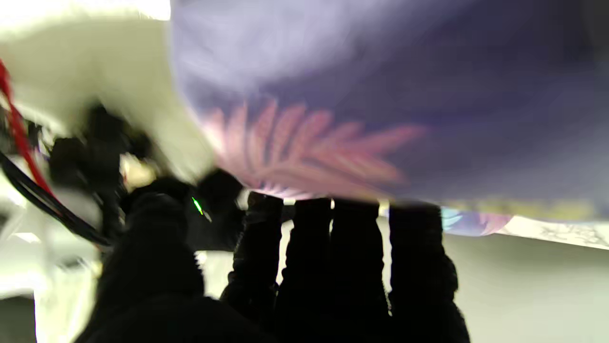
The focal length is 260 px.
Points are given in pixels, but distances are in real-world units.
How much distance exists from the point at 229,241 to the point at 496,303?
16.85 inches

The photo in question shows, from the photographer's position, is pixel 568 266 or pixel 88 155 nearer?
pixel 88 155

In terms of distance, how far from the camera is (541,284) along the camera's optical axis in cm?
37.8

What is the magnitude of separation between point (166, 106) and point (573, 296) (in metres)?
0.539

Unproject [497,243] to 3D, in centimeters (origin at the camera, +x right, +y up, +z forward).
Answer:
(34.1, -10.5, 44.3)

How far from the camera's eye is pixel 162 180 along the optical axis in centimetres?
18.0

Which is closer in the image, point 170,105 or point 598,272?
point 170,105

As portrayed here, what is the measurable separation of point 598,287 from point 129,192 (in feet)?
1.850

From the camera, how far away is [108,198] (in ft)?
0.512

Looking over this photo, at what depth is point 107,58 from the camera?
0.461ft

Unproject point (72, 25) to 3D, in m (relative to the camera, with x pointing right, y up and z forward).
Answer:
(-0.117, 0.081, 0.132)

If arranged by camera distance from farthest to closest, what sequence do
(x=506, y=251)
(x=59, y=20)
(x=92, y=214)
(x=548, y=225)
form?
(x=506, y=251) → (x=548, y=225) → (x=92, y=214) → (x=59, y=20)

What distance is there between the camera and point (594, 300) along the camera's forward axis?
0.338 metres

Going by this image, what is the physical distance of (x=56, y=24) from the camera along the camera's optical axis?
0.130 metres

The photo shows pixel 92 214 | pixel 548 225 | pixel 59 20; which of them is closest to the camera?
pixel 59 20

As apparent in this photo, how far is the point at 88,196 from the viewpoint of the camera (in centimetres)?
15.0

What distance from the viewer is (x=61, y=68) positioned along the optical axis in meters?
0.138

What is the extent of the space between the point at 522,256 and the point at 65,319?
1911mm

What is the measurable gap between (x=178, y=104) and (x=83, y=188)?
0.072 m

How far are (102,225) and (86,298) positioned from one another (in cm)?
165.5

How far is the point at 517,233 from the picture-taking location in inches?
15.87

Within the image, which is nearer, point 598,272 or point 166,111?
point 166,111

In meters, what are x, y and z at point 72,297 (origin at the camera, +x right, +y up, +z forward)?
(-1.277, -0.645, 1.442)
